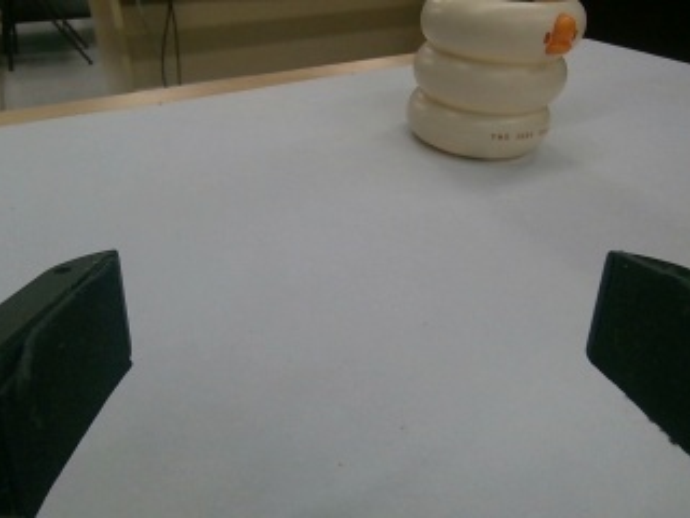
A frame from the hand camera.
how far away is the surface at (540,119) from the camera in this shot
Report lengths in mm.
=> 326 millimeters.
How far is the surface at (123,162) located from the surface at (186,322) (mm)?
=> 164 millimeters.
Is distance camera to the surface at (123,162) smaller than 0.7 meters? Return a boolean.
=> True
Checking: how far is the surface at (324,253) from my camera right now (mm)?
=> 243 millimeters.
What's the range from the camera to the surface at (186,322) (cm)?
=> 19.7 centimeters.
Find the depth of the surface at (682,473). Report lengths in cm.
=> 16.4 centimeters.
